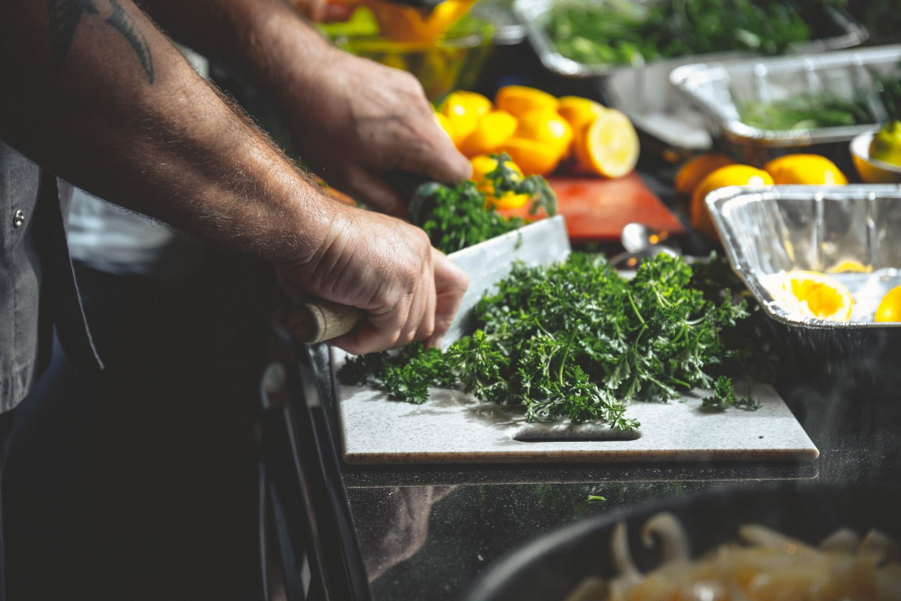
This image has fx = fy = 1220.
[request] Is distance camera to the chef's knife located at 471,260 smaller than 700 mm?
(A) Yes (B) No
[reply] B
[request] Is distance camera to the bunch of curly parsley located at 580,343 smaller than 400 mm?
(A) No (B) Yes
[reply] A
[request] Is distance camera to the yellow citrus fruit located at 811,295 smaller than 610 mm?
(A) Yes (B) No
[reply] B
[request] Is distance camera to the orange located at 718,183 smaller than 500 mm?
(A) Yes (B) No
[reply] B
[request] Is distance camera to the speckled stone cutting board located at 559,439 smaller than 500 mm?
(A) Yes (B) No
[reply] B
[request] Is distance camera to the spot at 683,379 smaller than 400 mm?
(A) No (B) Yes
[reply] A
